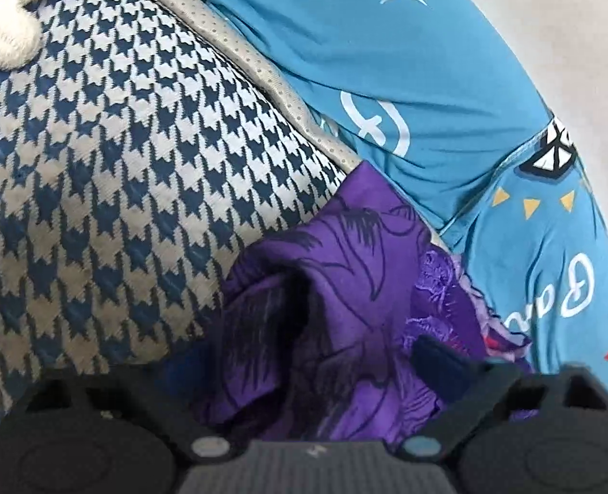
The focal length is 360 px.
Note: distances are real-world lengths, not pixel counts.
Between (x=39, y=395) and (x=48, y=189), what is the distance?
10.3 cm

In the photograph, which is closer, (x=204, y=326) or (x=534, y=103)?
(x=204, y=326)

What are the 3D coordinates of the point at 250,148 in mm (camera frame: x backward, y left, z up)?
(-229, 35, 65)

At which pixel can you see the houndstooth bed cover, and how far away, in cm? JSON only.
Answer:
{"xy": [68, 166], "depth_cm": 14.1}

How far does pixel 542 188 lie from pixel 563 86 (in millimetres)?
142

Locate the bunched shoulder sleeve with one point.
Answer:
[309,291]

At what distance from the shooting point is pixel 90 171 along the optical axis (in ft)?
0.495

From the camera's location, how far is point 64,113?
15.6cm

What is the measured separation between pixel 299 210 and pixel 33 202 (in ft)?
0.524

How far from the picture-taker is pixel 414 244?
17.0 cm

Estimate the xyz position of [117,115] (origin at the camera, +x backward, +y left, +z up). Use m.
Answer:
(-0.169, 0.103, 0.072)

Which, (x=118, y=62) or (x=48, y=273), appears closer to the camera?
(x=48, y=273)

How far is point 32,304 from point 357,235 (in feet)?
0.466

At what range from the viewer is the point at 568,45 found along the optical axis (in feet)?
0.866

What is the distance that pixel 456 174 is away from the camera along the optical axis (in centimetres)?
29.4

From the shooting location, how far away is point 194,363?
120 millimetres

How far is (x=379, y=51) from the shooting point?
0.259m

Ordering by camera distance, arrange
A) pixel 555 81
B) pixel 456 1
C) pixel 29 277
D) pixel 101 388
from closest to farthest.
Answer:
pixel 101 388 → pixel 29 277 → pixel 456 1 → pixel 555 81

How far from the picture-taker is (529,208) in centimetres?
29.4
